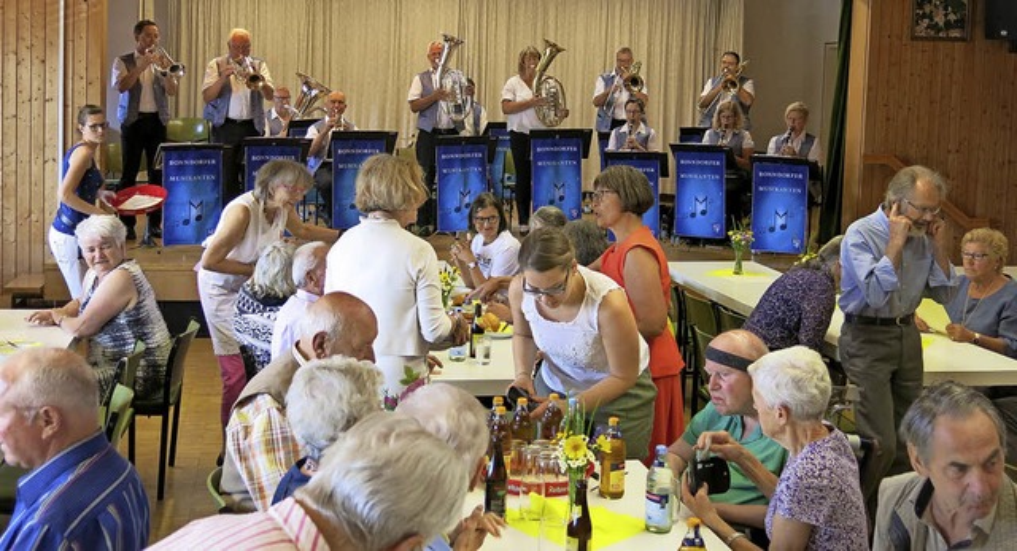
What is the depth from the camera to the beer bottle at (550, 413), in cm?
467.2
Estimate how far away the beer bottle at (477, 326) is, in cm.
648.8
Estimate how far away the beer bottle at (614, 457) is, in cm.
431.6
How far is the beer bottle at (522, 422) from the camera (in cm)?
459.4
